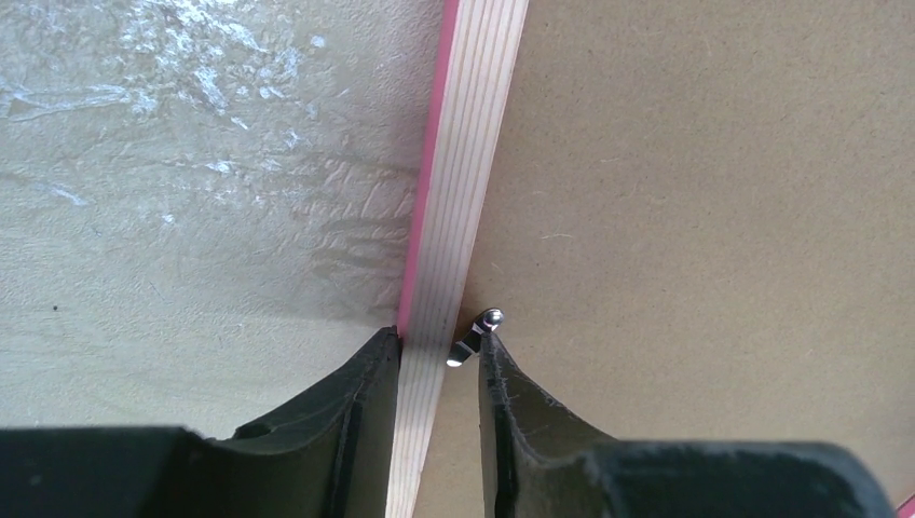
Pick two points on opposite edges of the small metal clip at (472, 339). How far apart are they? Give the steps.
True size ≈ 2.5 cm
Edges: (449, 366), (499, 310)
Size in the image = √((499 − 449)² + (366 − 310)²) = 75 px
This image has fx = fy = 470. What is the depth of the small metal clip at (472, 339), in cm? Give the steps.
Distance = focal length × true size / size in the image = 470 × 2.5 / 75 = 15.7 cm
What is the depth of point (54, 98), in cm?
10.5
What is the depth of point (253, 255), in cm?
13.3
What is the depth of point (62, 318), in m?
0.13
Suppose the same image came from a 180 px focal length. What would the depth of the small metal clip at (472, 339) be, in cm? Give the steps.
Distance = focal length × true size / size in the image = 180 × 2.5 / 75 = 6.0 cm
